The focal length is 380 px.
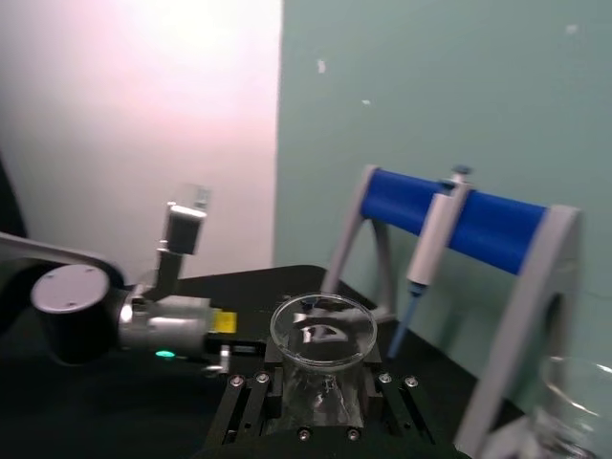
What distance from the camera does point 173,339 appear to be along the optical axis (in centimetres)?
34.1

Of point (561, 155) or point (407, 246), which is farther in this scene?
point (407, 246)

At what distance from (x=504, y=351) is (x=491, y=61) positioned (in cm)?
35.2

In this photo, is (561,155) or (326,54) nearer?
(561,155)

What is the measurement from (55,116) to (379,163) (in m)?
0.726

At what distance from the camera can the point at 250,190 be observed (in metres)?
1.064

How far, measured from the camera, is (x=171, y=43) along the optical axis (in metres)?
0.883

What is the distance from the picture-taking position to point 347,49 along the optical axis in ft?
2.421

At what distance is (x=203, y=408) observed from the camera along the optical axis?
431mm

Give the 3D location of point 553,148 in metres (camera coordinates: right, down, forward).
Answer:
(0.277, -0.090, 0.413)

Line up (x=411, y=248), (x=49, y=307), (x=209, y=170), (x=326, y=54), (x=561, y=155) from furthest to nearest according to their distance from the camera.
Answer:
(x=209, y=170), (x=326, y=54), (x=411, y=248), (x=561, y=155), (x=49, y=307)

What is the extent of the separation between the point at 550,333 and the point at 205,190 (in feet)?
1.214

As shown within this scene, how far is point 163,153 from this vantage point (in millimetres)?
949

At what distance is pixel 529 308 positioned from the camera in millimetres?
332

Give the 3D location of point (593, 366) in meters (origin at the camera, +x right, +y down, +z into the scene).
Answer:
(0.284, 0.135, 0.366)

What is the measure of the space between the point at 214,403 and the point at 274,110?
2.589 feet

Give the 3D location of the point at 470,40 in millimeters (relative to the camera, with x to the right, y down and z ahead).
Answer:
(222, -251, 494)

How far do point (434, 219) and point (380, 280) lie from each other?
259mm

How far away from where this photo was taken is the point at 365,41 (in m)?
0.687

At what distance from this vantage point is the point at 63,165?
87.4 centimetres

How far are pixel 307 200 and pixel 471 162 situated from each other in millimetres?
473

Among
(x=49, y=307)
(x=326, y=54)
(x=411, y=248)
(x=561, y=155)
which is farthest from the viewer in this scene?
(x=326, y=54)

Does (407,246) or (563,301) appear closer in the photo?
(563,301)
